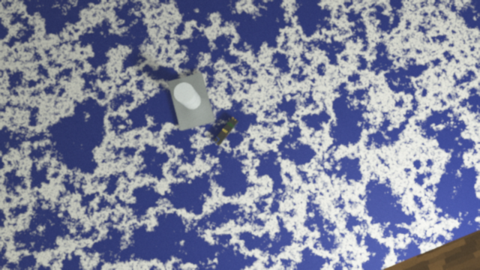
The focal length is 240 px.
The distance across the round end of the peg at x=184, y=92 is 3 cm.
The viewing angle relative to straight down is 3°.
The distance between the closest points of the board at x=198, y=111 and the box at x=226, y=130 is 2 cm.
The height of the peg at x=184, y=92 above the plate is 7 cm.
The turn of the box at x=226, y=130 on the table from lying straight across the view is 52°.
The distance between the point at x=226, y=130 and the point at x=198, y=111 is 7 cm.
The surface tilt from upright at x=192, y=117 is 90°.
